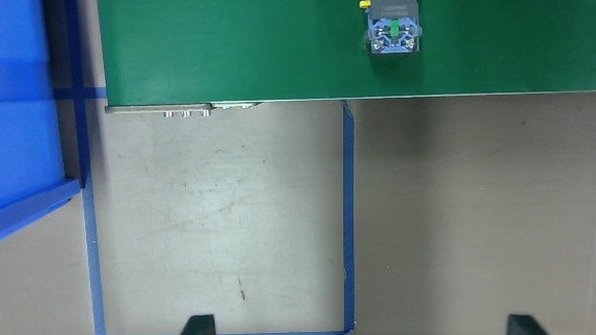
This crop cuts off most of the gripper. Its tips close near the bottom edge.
**sideways offset the blue bin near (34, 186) vs gripper
A) 24.9 centimetres left
B) 24.9 centimetres right**
A

**How far should I advance the hand so its fingertips are level with the blue bin?
A) 22.1 centimetres
B) 14.4 centimetres
C) 9.4 centimetres
D) 6.1 centimetres**
A

